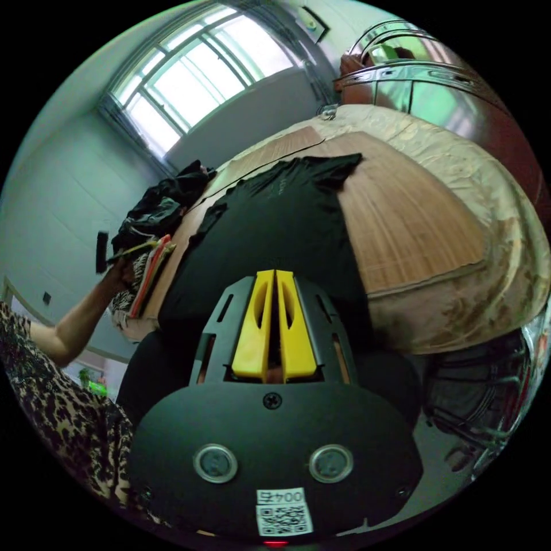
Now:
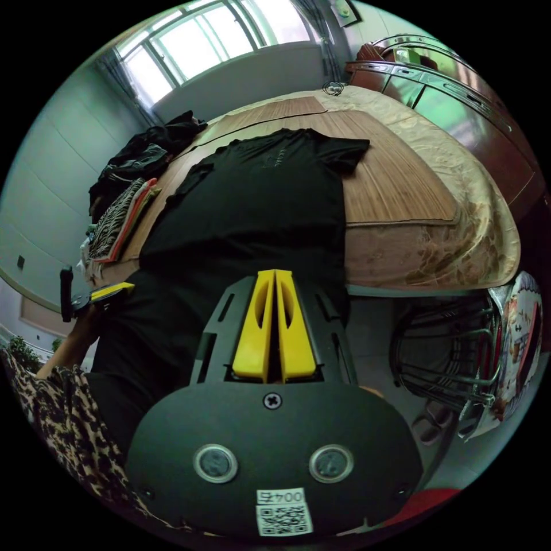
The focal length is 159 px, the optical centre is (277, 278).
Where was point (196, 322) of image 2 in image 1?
hidden
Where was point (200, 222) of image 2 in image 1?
[205, 292]
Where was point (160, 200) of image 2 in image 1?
[174, 257]
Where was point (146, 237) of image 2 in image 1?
[162, 298]
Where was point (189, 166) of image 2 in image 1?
[199, 221]
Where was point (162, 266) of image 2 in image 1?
[175, 332]
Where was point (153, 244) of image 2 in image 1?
[167, 308]
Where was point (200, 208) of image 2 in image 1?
[205, 274]
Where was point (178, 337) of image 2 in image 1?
hidden
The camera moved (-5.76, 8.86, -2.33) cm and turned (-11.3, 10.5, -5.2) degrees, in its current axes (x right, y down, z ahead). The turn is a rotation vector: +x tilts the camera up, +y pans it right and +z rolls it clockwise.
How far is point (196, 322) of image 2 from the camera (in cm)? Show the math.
In image 1: hidden, so can't triangulate
Estimated depth ≈ 27.4 cm
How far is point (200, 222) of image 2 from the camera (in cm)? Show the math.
In image 1: (205, 292)
Lens distortion: too large to triangulate
Estimated depth ≈ 37.3 cm
